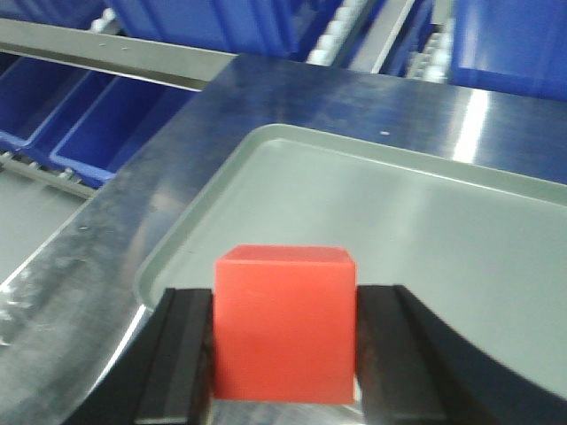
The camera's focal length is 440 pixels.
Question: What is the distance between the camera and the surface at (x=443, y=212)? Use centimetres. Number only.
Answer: 38.0

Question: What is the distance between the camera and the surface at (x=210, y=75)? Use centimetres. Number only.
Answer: 65.1

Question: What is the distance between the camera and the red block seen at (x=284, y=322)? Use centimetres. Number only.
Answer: 10.0

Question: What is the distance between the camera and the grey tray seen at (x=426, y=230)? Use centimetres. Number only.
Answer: 37.2

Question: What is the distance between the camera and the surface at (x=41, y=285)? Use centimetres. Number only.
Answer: 40.0

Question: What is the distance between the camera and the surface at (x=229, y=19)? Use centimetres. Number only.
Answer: 55.2

